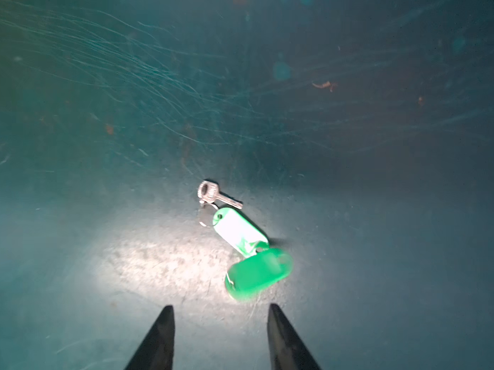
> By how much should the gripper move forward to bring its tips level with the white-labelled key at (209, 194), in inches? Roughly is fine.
4 inches.
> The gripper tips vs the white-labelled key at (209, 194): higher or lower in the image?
Lower.
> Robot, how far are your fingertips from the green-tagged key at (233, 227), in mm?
96 millimeters.
